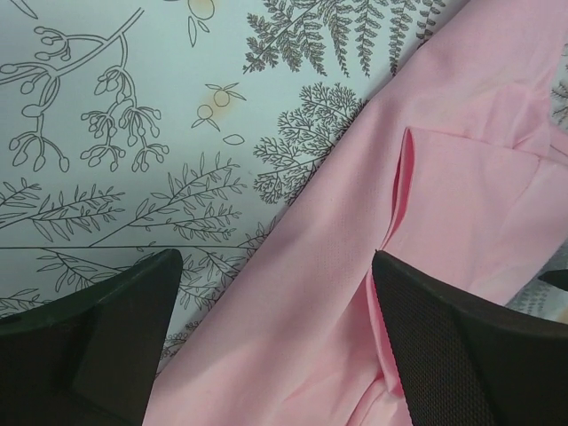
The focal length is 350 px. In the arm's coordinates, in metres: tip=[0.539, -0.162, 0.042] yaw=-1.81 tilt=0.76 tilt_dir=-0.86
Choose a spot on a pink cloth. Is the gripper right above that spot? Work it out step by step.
Pink cloth: pixel (446, 177)
Where the gripper would land: (252, 242)
Gap right in the image ≈ 0.119 m
Gap up in the image ≈ 0.025 m
Image right, in the arm's axes = (cos(yaw), sin(yaw)) = (cos(-1.81), sin(-1.81)) = (-0.237, -0.972)
Image up, in the arm's axes = (-sin(yaw), cos(yaw)) = (0.972, -0.237)
Move = gap right * image right + gap up * image up = 0.119 * (-0.237, -0.972) + 0.025 * (0.972, -0.237) = (-0.004, -0.122) m
Goal = tip + move = (0.539, -0.162) + (-0.004, -0.122) = (0.535, -0.284) m
Length of the move = sqrt((-0.004)^2 + (-0.122)^2) = 0.122 m
Lined up (within 0.02 m)? 0.122 >= 0.02, so no
